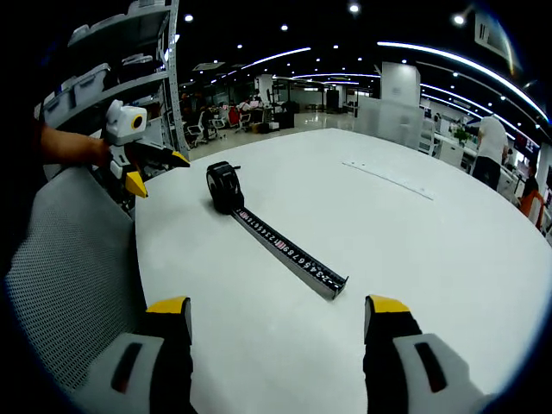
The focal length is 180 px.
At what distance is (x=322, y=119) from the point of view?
4.87 meters

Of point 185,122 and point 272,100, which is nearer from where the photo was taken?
point 185,122

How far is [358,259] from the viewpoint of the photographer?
23.3 centimetres

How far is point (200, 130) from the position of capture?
365.9 centimetres

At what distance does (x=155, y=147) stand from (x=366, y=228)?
40.9 centimetres

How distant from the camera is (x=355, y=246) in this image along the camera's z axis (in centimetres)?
25.3

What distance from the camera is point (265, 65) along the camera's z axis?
4.72m

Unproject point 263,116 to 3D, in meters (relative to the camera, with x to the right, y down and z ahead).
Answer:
(-0.446, -2.633, 4.462)

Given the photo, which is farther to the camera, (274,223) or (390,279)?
(274,223)

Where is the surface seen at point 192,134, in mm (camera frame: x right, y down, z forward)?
(-2021, -1845, 3604)

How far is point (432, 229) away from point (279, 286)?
1.020 ft

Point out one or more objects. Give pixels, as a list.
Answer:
- grey mesh chair (70, 260)

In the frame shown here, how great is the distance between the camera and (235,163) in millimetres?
562

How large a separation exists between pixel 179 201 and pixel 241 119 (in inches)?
199.58

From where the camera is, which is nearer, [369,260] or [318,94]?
[369,260]

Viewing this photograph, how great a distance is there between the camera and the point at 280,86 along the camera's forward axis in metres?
5.04

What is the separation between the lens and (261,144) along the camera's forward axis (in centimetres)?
74.2

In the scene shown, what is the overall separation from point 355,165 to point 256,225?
398 mm
